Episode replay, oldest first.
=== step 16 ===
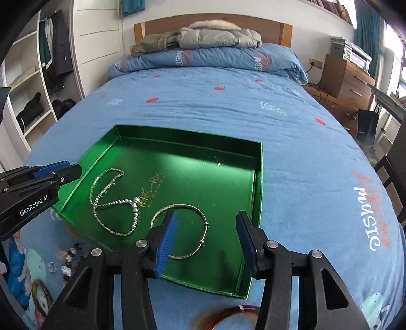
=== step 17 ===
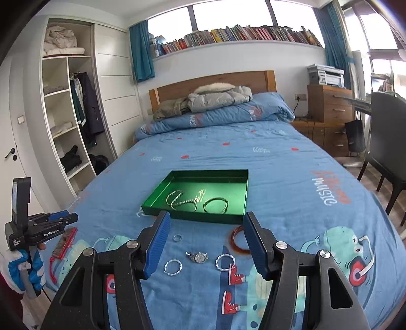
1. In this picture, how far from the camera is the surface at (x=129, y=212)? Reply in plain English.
Its depth is about 463 millimetres.
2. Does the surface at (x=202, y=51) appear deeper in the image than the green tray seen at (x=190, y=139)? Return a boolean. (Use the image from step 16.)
true
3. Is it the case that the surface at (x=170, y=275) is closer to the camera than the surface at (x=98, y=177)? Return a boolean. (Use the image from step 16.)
true
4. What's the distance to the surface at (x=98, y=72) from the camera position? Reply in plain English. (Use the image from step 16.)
That's 989 millimetres.
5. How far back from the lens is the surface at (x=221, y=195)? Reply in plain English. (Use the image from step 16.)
About 209 millimetres from the camera.
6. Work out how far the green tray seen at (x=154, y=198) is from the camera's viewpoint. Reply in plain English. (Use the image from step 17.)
It's about 495 millimetres away.
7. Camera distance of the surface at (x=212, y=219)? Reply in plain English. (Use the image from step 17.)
I'd estimate 369 millimetres.
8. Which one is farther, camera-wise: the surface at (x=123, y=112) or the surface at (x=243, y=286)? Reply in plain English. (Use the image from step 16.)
The surface at (x=123, y=112) is farther.
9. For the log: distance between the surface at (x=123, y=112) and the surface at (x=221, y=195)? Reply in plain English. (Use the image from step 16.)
Just about 400 millimetres.
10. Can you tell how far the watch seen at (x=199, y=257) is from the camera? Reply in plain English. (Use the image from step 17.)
Its depth is about 295 millimetres.
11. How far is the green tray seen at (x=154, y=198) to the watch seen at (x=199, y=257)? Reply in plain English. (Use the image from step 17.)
Around 271 millimetres, point to point.
